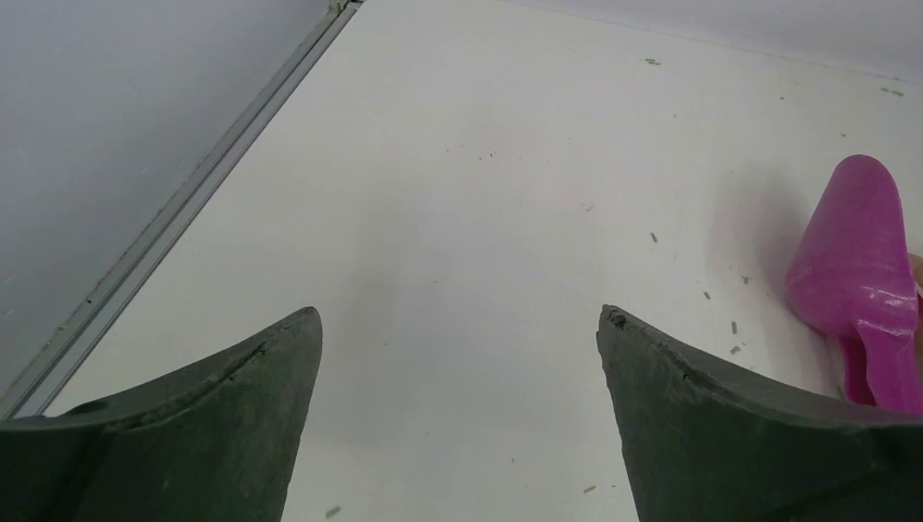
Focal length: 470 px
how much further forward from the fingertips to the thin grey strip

0.5 in.

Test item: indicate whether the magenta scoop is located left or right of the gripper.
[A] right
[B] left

A

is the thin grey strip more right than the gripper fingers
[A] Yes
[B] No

B

